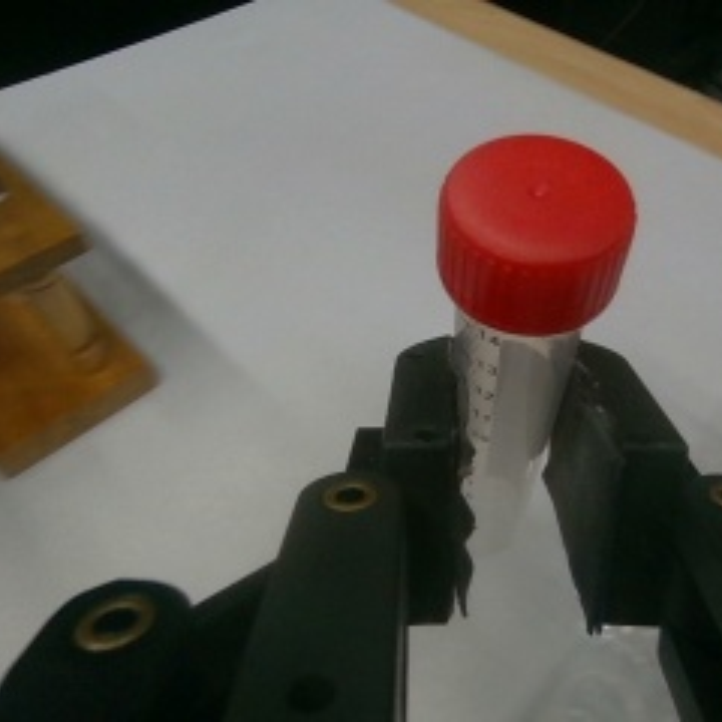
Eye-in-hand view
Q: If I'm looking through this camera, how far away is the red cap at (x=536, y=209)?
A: 57 mm
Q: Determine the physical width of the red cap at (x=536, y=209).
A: 16 mm
